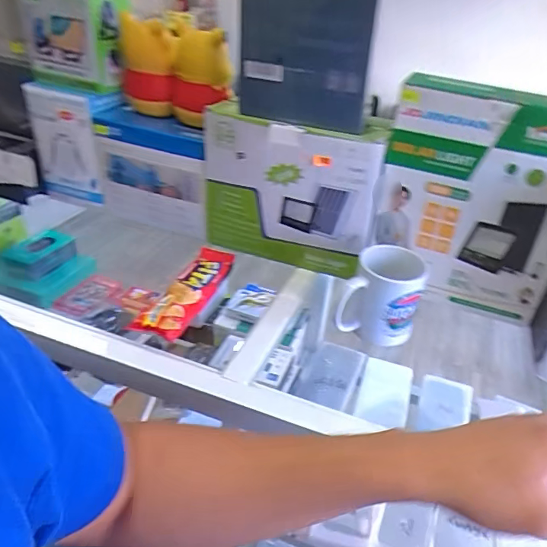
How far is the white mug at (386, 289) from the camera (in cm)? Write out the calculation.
Endpoints: (398, 246), (367, 341)
True size ≈ 12.5 cm
Size in pixels = sqrt((398 - 367)^2 + (341 - 246)^2) = 100 px
Focal length ≈ 460 px
Distance = focal length * true size / size in pixels = 460 * 12.5 / 100 = 57.5 cm
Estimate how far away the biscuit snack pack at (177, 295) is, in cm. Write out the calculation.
Endpoints: (228, 252), (152, 333)
True size ≈ 14.3 cm
Size in pixels = sqrt((228 - 152)^2 + (333 - 252)^2) = 111 px
Distance = focal length * true size / size in pixels = 460 * 14.3 / 111 = 59.3 cm
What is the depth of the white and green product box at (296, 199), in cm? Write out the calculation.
Endpoints: (204, 184), (378, 184)
True size ≈ 24.2 cm
Size in pixels = 378 - 204 = 174 px
Distance = focal length * true size / size in pixels = 460 * 24.2 / 174 = 64.0 cm
